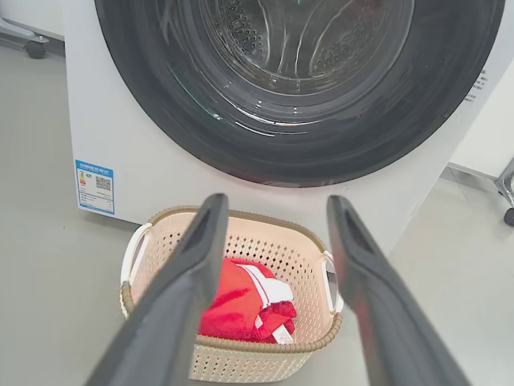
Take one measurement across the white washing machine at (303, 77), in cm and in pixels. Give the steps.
True size ≈ 53.7 cm
Edges: (68, 77), (478, 77)
Size in pixels = 478 - 68 = 410 px
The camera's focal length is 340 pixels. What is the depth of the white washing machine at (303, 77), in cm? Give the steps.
Depth = focal length · true size / size in pixels = 340 · 53.7 / 410 = 44.5 cm
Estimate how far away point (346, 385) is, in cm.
49.4
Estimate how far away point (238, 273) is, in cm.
45.4
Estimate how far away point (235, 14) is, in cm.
44.8
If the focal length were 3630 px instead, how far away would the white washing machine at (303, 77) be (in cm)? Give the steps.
Depth = focal length · true size / size in pixels = 3630 · 53.7 / 410 = 475.4 cm
